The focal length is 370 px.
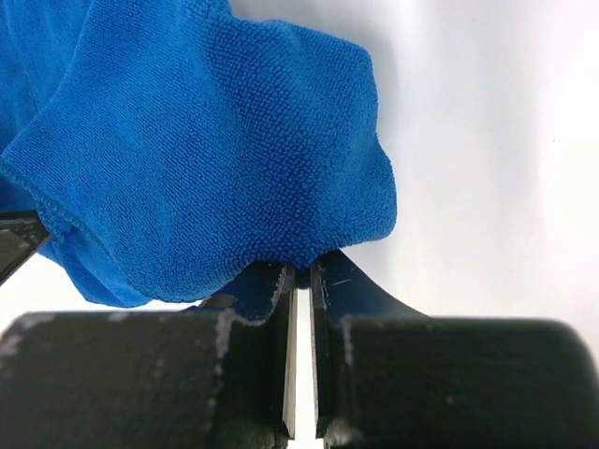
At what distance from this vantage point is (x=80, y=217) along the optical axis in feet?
0.572

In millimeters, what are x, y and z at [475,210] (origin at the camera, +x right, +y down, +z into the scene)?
(80, -3, 177)

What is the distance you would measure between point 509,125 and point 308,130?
0.099 m

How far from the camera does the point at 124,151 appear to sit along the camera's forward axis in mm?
167

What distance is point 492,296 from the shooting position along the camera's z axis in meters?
0.180

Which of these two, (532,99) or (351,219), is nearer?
(351,219)

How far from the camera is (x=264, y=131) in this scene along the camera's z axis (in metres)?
0.134

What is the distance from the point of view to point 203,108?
0.473ft

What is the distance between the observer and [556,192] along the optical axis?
16.7 cm

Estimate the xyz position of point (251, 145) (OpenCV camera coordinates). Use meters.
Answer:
(-0.020, -0.026, 0.136)

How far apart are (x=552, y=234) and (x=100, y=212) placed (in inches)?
8.08

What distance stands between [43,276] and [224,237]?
0.672 ft

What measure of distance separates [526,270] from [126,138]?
192mm

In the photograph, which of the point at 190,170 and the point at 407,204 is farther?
the point at 407,204

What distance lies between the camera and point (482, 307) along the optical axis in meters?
0.182

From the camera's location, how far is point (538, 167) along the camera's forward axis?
168 millimetres

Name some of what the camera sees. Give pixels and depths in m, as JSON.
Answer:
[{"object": "blue towel", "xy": [207, 140], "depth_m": 0.144}]
